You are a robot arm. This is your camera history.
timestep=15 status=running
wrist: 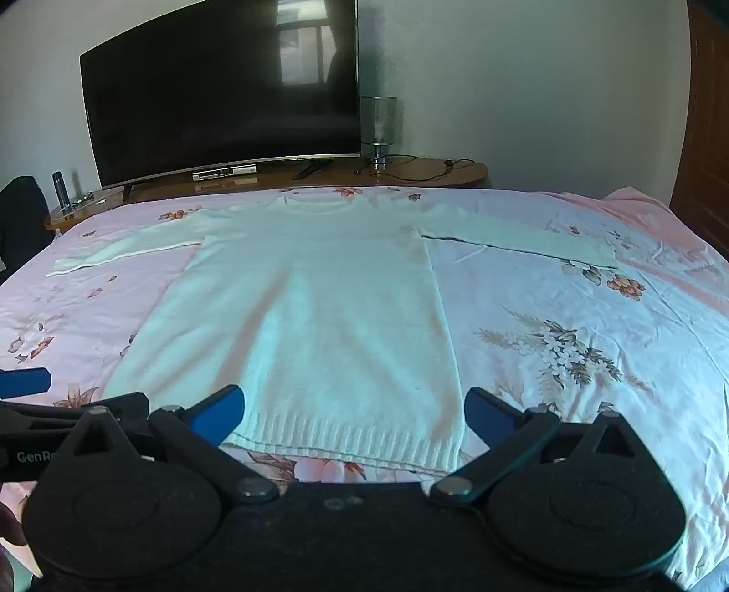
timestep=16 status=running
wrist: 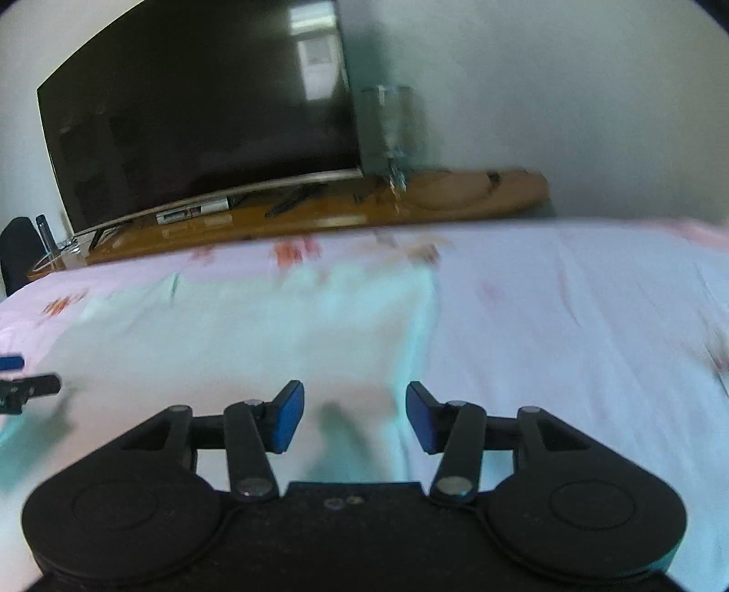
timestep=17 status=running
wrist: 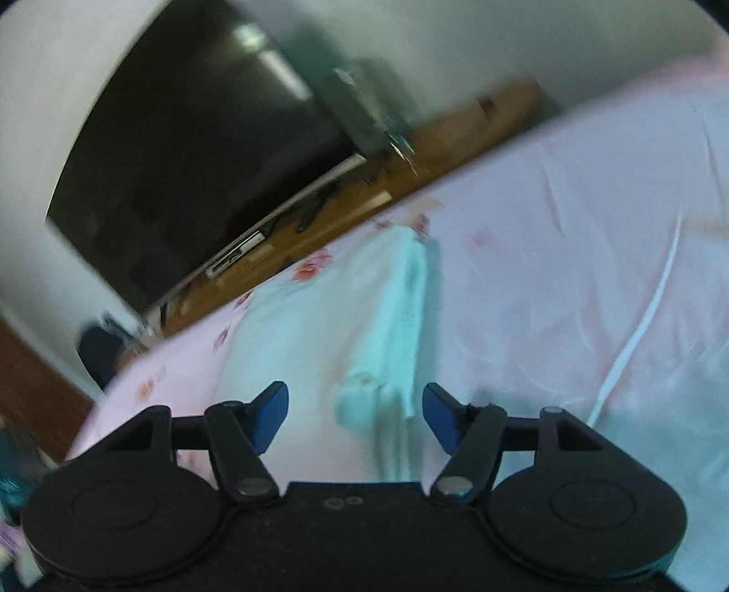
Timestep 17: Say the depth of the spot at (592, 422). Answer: 0.118 m
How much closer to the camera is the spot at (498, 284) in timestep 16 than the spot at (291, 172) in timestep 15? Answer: 0.878 m
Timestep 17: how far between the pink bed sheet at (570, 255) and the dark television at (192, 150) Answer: 0.921 m
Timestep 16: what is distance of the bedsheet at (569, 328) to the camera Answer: 0.221 m
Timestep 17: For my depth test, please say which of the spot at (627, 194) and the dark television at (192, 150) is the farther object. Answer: The dark television at (192, 150)
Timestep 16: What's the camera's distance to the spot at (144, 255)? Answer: 0.847 m
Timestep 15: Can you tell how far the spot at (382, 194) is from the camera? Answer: 0.713 m
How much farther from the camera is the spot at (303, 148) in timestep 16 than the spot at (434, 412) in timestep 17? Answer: 0.639 m
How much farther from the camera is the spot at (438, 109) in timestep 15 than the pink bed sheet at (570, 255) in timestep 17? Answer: 1.019 m
